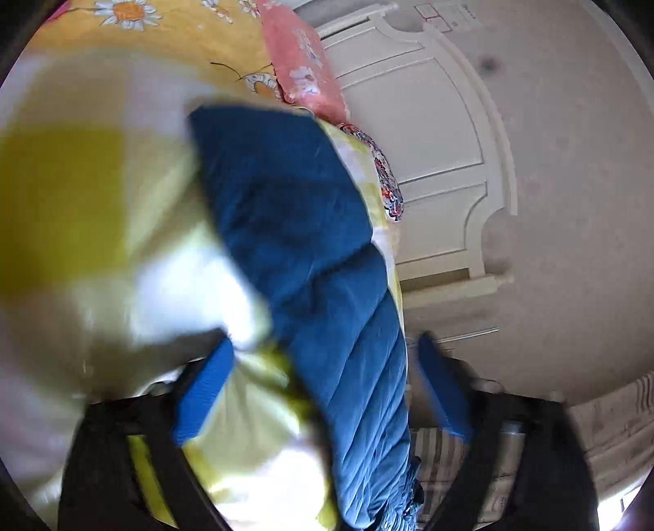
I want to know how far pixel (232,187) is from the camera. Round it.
~11 centimeters
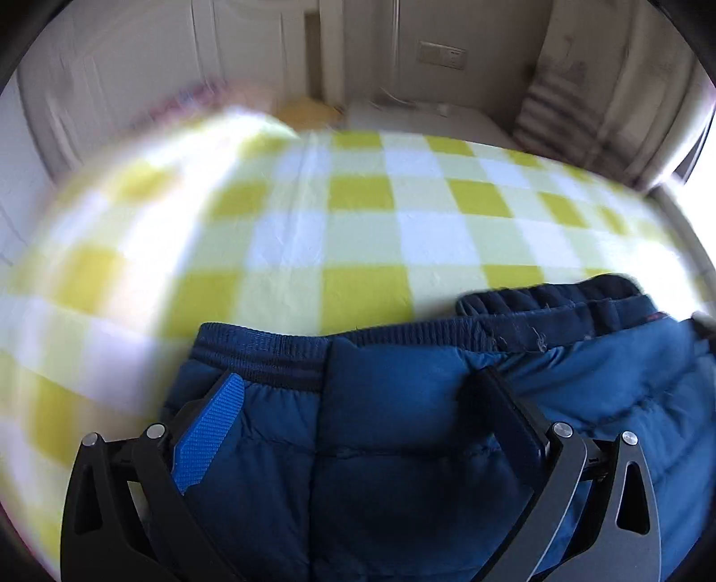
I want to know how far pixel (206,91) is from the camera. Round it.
~55 centimeters
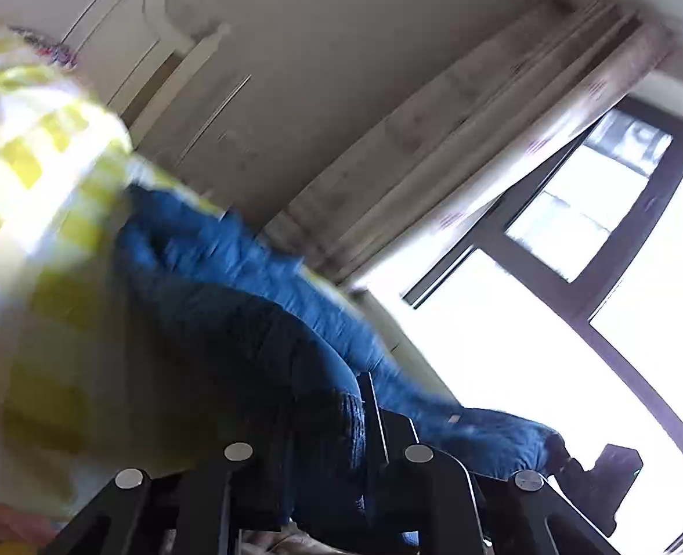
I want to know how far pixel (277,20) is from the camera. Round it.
~111 centimeters
